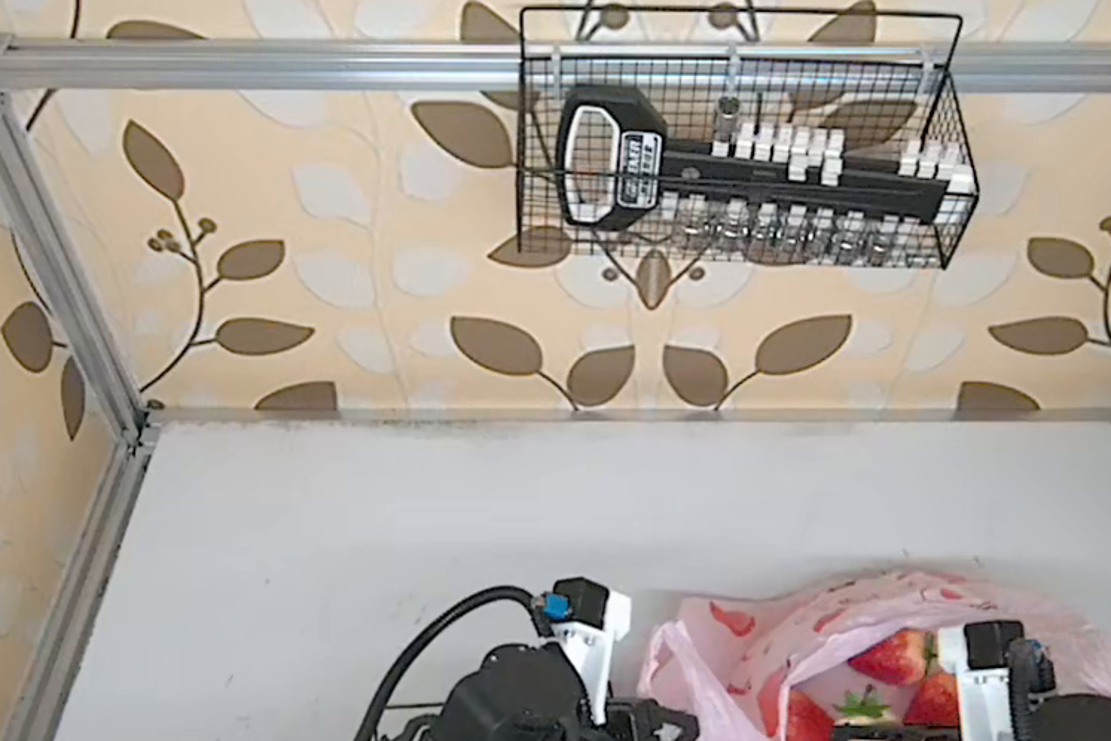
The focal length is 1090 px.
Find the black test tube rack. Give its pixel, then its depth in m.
(754, 186), 0.866 m
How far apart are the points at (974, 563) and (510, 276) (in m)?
0.551
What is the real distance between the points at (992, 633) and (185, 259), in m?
0.858
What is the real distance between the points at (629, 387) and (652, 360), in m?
0.045
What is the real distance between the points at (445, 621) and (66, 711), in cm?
46.7
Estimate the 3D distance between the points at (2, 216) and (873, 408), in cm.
92.5
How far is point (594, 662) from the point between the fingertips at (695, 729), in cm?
11.0
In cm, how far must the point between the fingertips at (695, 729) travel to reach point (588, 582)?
14.0
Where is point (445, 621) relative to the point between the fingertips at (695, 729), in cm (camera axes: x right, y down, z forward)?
-17.3, -7.6, -0.6
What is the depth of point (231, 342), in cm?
119.8
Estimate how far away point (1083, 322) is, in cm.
116.8
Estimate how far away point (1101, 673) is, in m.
0.660
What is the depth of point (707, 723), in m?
0.768
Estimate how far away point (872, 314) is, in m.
1.164
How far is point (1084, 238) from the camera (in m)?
1.092
